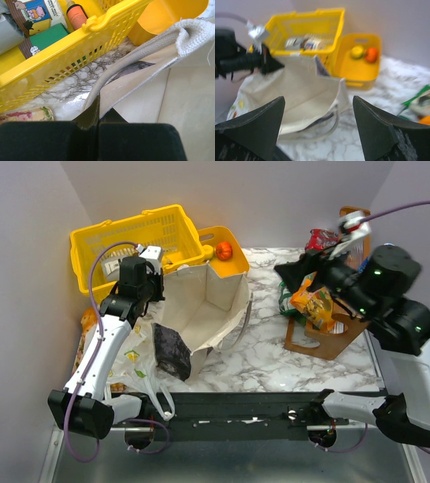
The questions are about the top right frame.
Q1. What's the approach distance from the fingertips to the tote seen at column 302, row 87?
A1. About 0.260 meters.

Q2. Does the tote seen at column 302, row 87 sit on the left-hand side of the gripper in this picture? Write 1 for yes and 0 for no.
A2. 1

